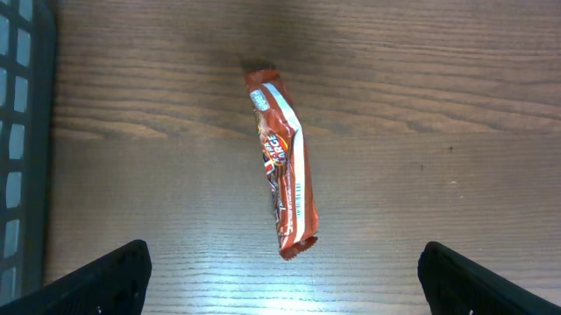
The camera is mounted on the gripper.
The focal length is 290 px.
Physically, the slim orange-red snack wrapper near (x=281, y=136) is about 17.0 cm in length.
The slim orange-red snack wrapper near (x=281, y=136) has a width of 4.2 cm.
From the viewpoint of this photo, the slim orange-red snack wrapper near (x=281, y=136) is 25.7 cm away.
